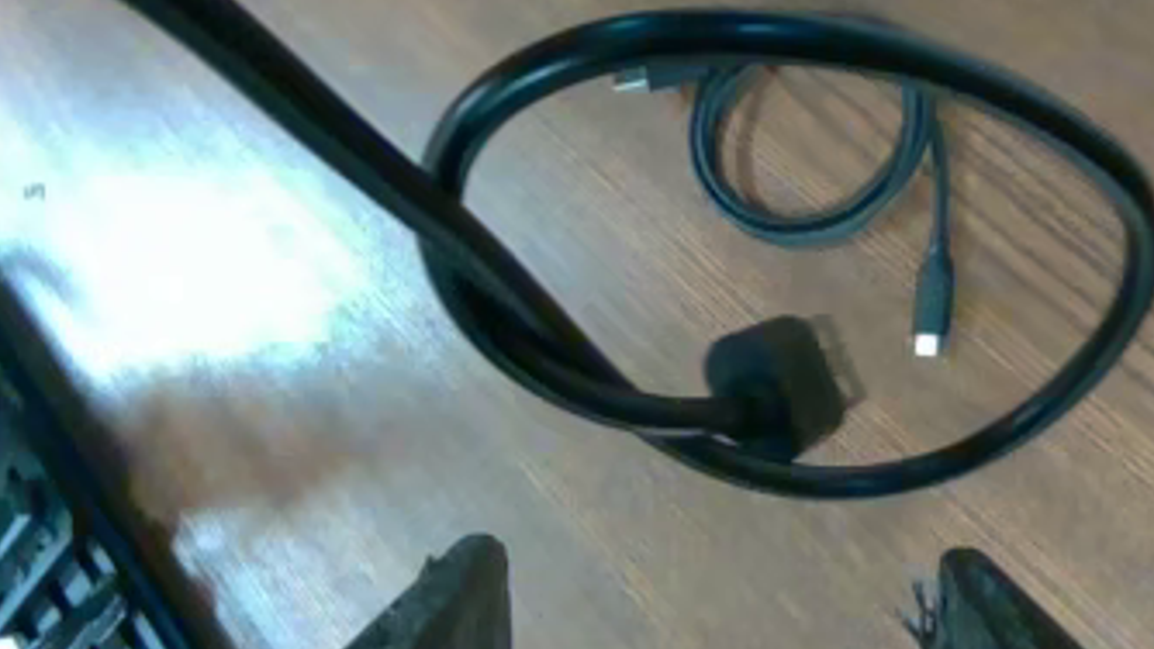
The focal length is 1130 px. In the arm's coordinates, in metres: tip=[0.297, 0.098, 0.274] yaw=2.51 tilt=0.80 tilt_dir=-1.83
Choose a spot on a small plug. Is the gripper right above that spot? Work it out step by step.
Small plug: at (931, 291)
Spot straight below the gripper: (1053, 556)
Offset right in the image ≈ -0.033 m
Offset up in the image ≈ 0.086 m
Image right, in the arm's axes = (cos(yaw), sin(yaw)) = (cos(2.51), sin(2.51)) = (-0.807, 0.590)
Image up, in the arm's axes = (-sin(yaw), cos(yaw)) = (-0.590, -0.807)
Move = offset right × image right + offset up × image up = -0.033 × (-0.807, 0.590) + 0.086 × (-0.590, -0.807) = (-0.024, -0.089) m
New position = tip + move = (0.297, 0.098) + (-0.024, -0.089) = (0.273, 0.009) m
Distance to move = √((-0.024)² + (-0.089)²) = 0.092 m
Lined up (within 0.02 m)? 0.092 ≥ 0.02, so no
